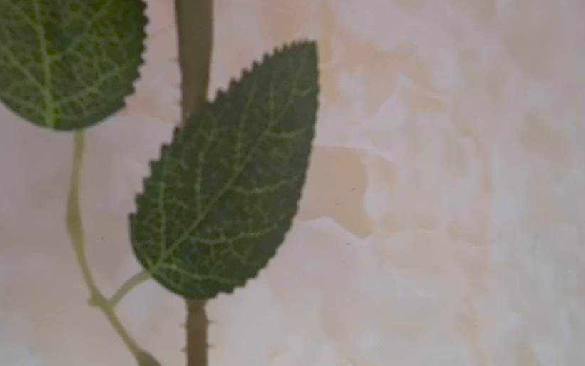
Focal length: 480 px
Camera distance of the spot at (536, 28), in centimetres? Roughly 23.4 cm.
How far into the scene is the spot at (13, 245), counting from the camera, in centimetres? Roughly 12.7 cm from the viewpoint.
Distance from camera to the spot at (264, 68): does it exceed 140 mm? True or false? False.
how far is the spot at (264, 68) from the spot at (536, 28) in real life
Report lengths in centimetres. 19.1 cm
